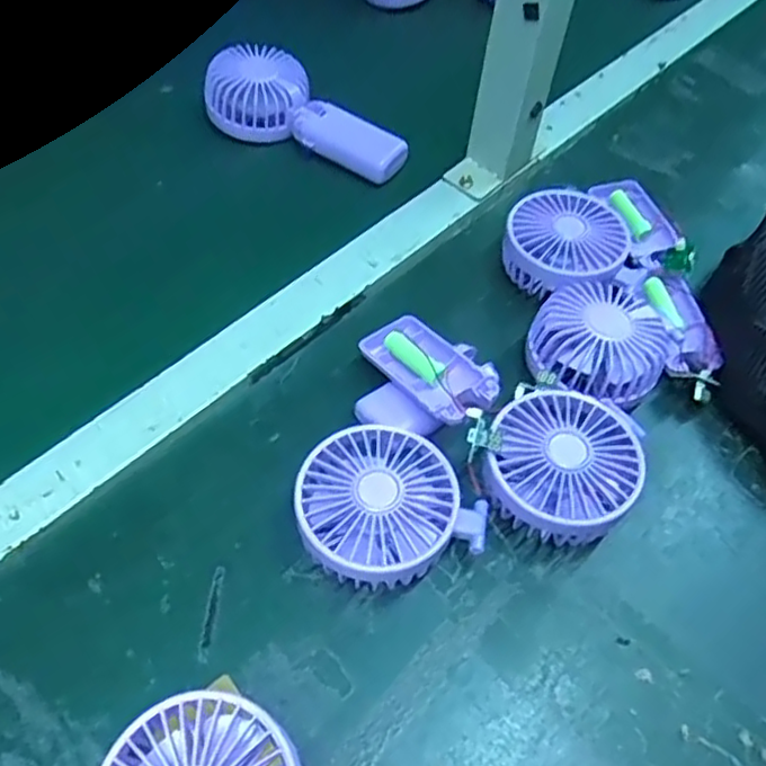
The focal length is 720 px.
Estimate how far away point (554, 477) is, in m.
0.393
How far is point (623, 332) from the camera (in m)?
0.454
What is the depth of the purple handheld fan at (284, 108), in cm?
59.6
